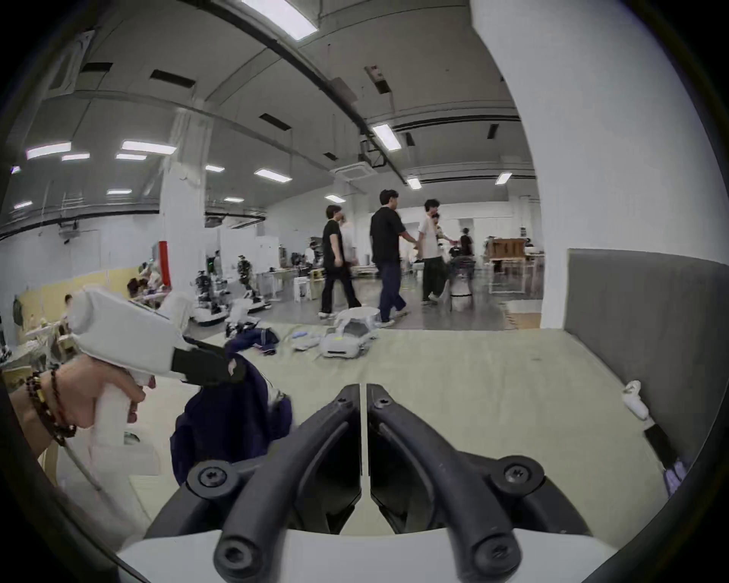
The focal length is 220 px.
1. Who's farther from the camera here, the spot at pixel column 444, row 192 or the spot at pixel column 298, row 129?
spot at pixel column 444, row 192
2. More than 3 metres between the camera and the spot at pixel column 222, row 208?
yes
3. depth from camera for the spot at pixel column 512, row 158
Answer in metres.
5.6
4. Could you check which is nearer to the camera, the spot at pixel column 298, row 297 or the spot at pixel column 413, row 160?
spot at pixel column 298, row 297
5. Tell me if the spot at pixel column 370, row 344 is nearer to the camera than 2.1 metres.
yes
